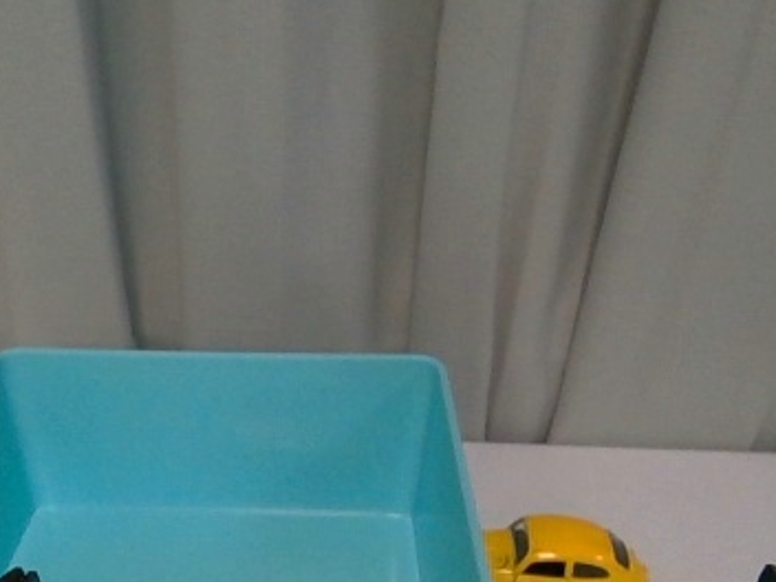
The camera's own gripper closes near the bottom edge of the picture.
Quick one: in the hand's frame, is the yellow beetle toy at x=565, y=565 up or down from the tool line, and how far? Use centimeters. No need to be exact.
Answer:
Move the gripper 22 cm down.
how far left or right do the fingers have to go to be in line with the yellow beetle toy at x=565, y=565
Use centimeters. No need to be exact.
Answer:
It's 12 cm right.
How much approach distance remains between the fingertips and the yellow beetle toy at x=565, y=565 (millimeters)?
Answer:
256 mm along the approach axis.
